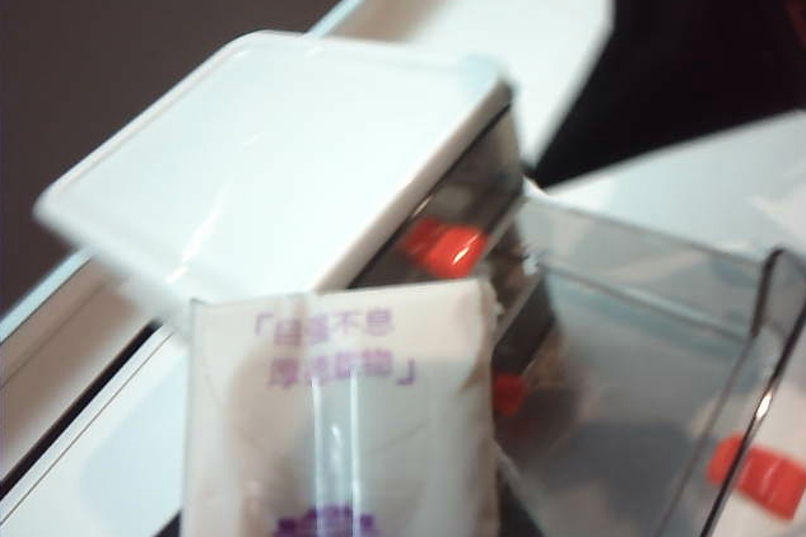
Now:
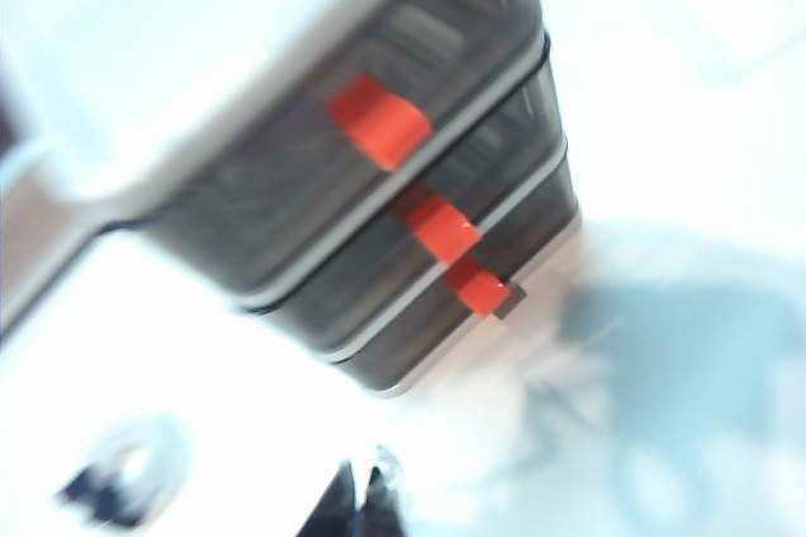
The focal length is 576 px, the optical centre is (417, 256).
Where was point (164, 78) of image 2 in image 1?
[261, 225]
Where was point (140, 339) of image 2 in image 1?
[144, 486]
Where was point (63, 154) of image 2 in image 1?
[181, 287]
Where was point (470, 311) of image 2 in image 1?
hidden
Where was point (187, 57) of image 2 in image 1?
[277, 209]
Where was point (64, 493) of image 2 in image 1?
out of view
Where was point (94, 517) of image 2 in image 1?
out of view
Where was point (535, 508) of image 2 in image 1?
out of view
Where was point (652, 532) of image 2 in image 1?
out of view
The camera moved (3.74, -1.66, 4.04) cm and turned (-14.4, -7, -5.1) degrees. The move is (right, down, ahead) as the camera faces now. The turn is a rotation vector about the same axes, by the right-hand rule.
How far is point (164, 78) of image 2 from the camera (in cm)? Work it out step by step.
Same point in image 1: (261, 225)
Lens distortion: small
Corrected for the turn = (261, 225) rotated by (14.4, 7, 5.1) degrees = (339, 66)
Parallax in x = 339 - 164 = 175 px
Pixels from centre = 339 - 417 = -78 px
Depth = (focal length * move right - pixels from centre * move ahead) / parallax = (576 * 3.74 - (-78) * 4.04) / 175 = (2154.24 - (-315.12)) / 175 = 2469.36 / 175 = 14.1 cm
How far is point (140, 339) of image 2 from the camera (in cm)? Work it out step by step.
Same point in image 1: (144, 486)
Lens distortion: small
Corrected for the turn = (144, 486) rotated by (14.4, 7, 5.1) degrees = (228, 305)
Parallax in x = 228 - 140 = 88 px
Pixels from centre = 228 - 417 = -189 px
Depth = (focal length * move right - pixels from centre * move ahead) / parallax = (576 * 3.74 - (-189) * 4.04) / 88 = (2154.24 - (-763.56)) / 88 = 2917.8 / 88 = 33.2 cm
